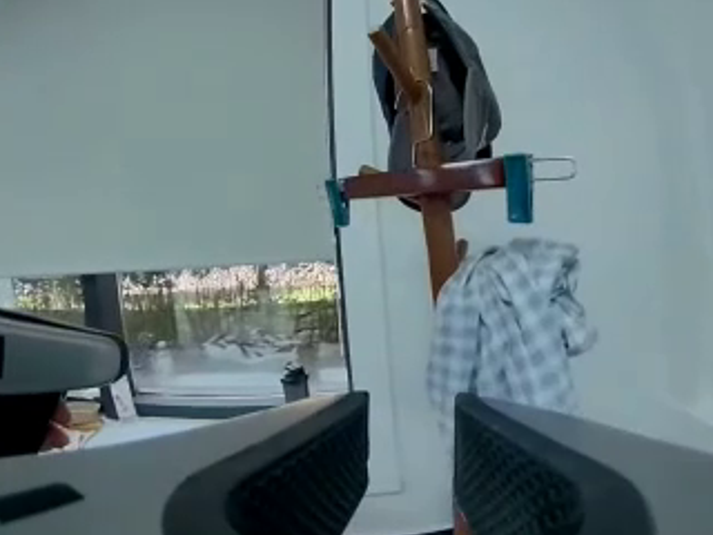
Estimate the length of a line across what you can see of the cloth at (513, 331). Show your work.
Actual size ≈ 15.1 cm
Endpoints: (431, 350), (585, 316)
Size in pixels = sqrt((585 - 431)^2 + (350 - 316)^2) = 158 px
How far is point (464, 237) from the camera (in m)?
0.848
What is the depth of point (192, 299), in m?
1.104
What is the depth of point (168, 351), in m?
1.089
